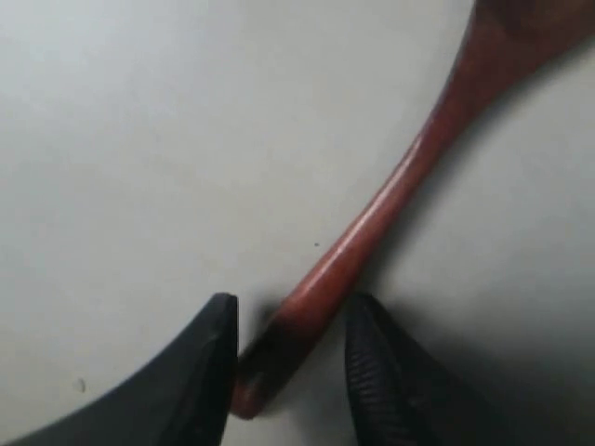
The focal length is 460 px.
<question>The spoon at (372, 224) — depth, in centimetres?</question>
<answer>Approx. 11.5 cm</answer>
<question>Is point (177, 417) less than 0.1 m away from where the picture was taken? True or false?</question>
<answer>True</answer>
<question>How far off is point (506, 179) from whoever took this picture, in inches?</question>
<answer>Approx. 4.7 in</answer>
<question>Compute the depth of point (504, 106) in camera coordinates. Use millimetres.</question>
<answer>Approx. 118 mm</answer>
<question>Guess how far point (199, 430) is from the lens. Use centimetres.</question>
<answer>Approx. 7.5 cm</answer>
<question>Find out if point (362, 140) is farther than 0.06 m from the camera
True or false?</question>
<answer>True</answer>
